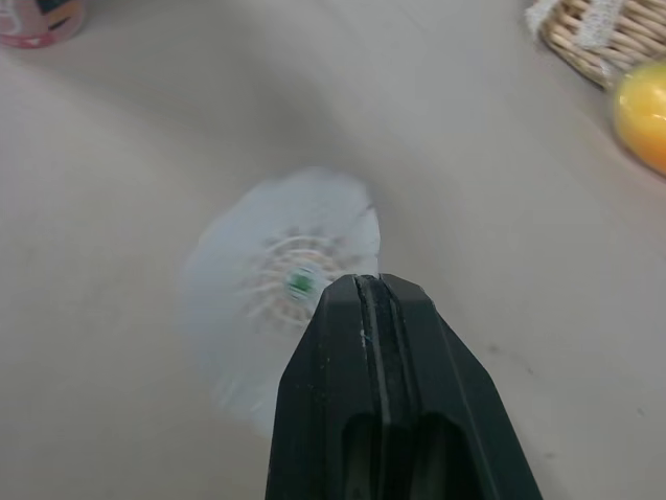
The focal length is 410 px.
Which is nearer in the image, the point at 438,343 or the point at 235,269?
the point at 438,343

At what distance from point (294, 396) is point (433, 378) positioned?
0.069ft

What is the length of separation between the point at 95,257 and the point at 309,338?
11.8 centimetres

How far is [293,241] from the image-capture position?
0.498 ft

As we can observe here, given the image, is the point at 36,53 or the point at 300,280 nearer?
the point at 300,280

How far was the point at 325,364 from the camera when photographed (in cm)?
6.3

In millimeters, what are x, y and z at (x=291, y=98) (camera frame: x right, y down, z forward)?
(-23, -82, 221)

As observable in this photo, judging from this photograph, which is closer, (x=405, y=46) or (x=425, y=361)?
(x=425, y=361)

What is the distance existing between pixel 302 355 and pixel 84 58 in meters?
0.225

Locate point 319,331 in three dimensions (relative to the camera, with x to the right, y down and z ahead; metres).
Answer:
(-0.002, 0.014, 0.071)

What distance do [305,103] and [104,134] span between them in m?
0.100

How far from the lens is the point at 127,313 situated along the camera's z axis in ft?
0.467

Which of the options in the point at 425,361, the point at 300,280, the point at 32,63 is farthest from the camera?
the point at 32,63

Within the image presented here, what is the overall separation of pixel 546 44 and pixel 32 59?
0.343 meters

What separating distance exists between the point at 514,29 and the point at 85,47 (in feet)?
0.991

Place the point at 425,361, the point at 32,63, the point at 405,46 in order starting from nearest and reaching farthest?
the point at 425,361
the point at 32,63
the point at 405,46

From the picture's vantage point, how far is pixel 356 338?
67 mm

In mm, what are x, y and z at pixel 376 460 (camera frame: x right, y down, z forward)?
(6, 30, 59)

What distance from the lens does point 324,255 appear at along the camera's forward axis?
0.150 metres

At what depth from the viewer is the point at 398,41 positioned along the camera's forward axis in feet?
0.906

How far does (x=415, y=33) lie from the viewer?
0.938ft

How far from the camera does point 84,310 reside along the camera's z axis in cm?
14.3

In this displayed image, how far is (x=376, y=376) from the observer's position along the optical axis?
61 mm
